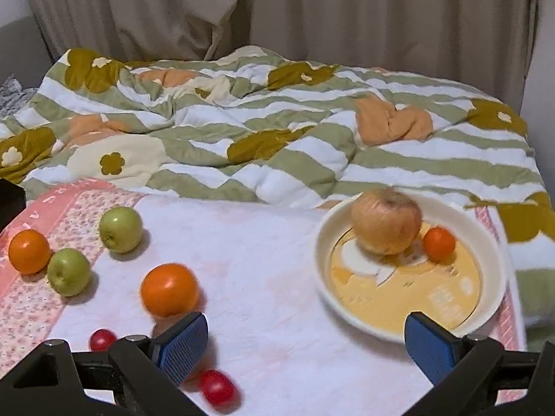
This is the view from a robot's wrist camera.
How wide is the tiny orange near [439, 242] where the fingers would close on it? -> About 0.04 metres.
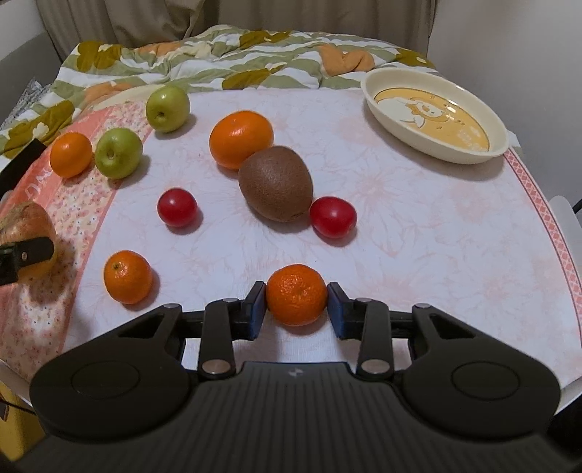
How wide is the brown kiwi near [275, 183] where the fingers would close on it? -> About 0.05 metres.
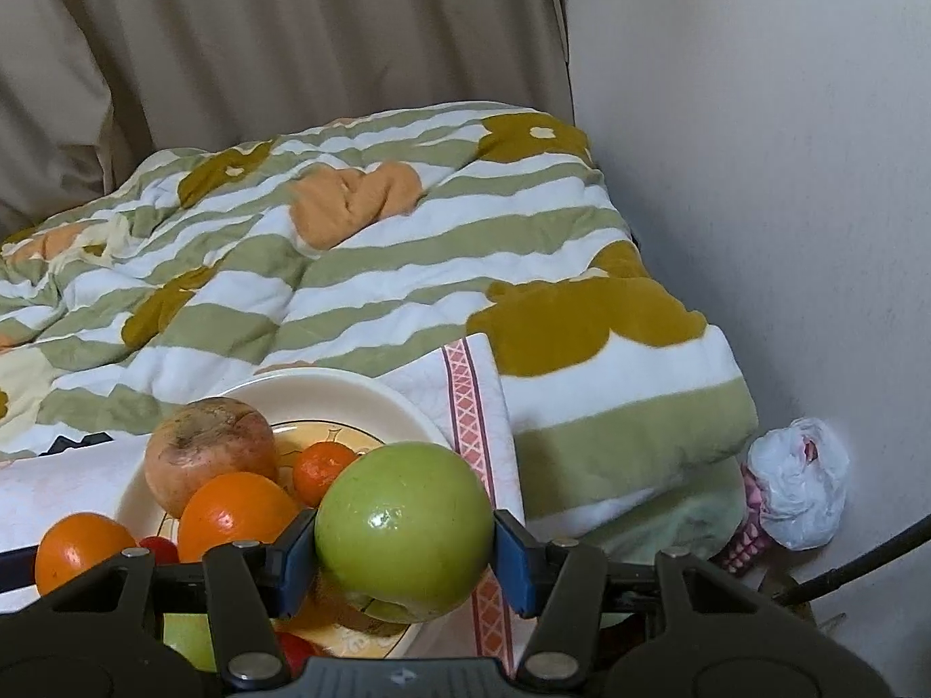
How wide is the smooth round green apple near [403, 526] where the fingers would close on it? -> About 0.04 metres.
